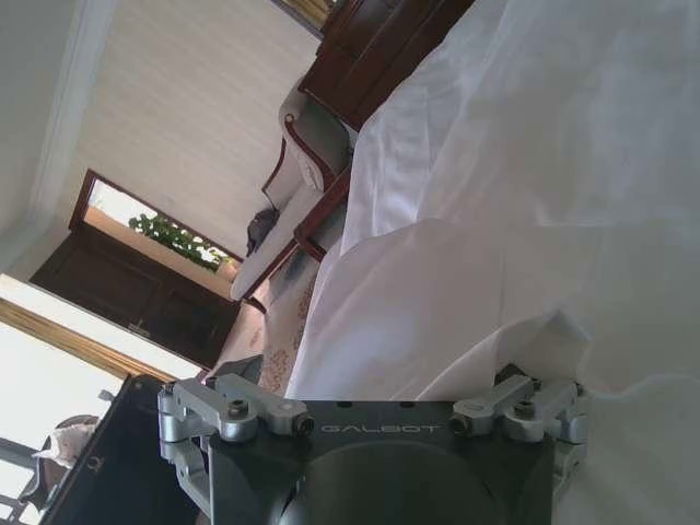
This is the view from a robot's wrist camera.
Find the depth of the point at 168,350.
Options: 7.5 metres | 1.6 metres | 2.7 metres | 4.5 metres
4.5 metres
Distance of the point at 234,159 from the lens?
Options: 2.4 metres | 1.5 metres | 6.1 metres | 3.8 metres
3.8 metres
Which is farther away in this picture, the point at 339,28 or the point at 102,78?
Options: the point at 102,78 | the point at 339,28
the point at 102,78
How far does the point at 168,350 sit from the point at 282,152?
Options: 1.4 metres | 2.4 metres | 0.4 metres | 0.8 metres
2.4 metres
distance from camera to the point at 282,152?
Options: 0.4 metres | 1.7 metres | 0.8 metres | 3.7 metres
3.7 metres
